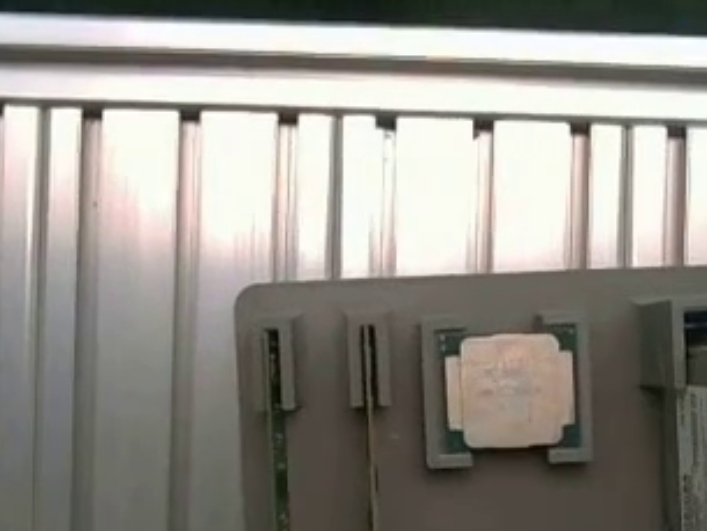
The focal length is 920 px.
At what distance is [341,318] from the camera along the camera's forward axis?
36.4cm

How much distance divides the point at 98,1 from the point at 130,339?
0.99 m

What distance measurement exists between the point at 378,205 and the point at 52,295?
13.8 centimetres

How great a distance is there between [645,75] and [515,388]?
0.14m

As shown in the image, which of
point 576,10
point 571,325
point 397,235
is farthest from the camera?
point 576,10

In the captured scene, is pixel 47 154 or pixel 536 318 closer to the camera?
pixel 536 318

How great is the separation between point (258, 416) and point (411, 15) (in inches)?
38.47

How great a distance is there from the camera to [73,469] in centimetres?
36.7

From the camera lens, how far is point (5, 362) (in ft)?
1.22

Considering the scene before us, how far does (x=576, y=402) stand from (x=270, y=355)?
119 millimetres

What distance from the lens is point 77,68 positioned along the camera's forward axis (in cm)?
38.6

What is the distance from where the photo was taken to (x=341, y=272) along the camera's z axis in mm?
374

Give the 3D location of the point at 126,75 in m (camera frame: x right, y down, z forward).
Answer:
(-0.093, -0.077, 0.385)

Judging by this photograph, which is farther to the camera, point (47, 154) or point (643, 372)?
point (47, 154)

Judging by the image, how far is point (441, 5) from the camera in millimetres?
1251

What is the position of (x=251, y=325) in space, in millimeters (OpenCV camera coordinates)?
(-40, 24, 365)

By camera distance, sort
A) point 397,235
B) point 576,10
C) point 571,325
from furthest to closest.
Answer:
point 576,10
point 397,235
point 571,325

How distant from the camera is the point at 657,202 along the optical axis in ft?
1.24

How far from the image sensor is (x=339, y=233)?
377 millimetres

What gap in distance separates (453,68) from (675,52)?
9.2 centimetres

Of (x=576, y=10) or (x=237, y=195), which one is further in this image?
(x=576, y=10)

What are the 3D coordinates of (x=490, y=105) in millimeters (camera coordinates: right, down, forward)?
(56, -65, 382)

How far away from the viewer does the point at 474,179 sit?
14.92 inches
